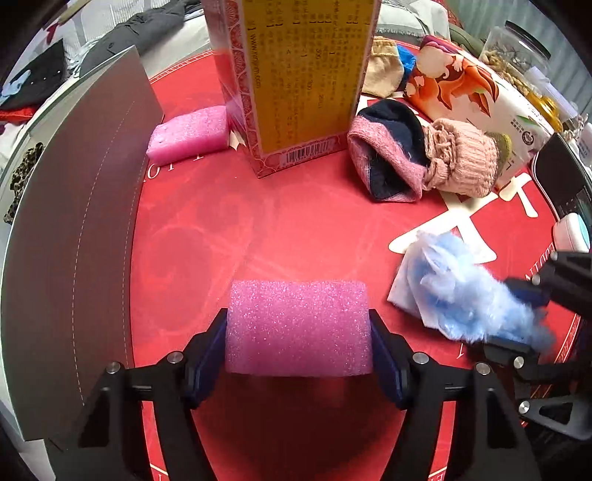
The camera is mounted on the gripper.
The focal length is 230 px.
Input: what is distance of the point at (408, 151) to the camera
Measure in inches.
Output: 5.0
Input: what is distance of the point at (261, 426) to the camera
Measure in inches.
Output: 3.9
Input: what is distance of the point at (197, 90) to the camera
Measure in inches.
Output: 8.0
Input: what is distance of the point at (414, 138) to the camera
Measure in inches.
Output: 5.2
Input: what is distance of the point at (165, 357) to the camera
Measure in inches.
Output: 2.8
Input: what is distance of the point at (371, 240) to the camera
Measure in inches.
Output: 5.4
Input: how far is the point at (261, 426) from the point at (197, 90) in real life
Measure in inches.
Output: 12.8
